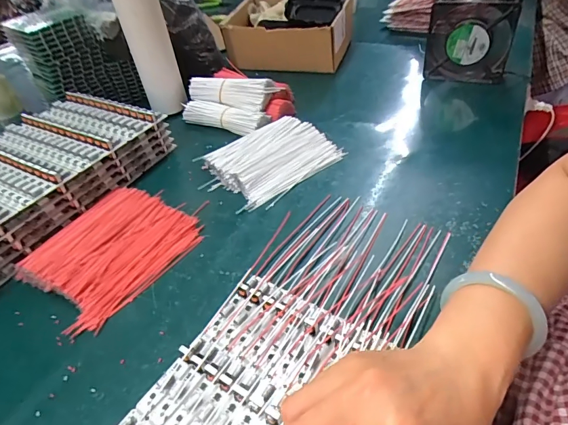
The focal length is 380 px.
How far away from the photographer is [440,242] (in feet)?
1.275

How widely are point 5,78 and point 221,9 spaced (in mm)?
556

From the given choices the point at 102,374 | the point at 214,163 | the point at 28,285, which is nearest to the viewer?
the point at 102,374

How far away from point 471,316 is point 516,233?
9.6 centimetres

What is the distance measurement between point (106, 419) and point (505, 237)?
1.123 feet

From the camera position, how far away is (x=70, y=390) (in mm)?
309

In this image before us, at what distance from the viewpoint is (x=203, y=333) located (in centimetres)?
33.3

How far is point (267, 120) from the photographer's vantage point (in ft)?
1.856

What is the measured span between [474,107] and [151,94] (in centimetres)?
53.4

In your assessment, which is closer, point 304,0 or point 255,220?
point 255,220

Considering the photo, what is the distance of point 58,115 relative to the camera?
550 mm

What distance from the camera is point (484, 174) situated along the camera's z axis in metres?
0.456

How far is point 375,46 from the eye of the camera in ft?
2.502

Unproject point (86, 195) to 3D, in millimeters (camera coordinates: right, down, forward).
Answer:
(-237, -20, 462)

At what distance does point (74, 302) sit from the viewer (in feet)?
1.200

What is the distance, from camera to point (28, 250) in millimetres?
415

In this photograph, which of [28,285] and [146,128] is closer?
[28,285]

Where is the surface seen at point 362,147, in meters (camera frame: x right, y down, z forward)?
(0.109, -0.090, 0.531)

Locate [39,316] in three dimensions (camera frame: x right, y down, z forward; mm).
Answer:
(-232, 99, 365)

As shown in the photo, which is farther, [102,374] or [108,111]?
[108,111]

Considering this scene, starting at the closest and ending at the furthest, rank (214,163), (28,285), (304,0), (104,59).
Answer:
(28,285) < (214,163) < (104,59) < (304,0)

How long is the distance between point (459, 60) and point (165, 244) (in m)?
0.536

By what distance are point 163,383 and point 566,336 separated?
35.0cm
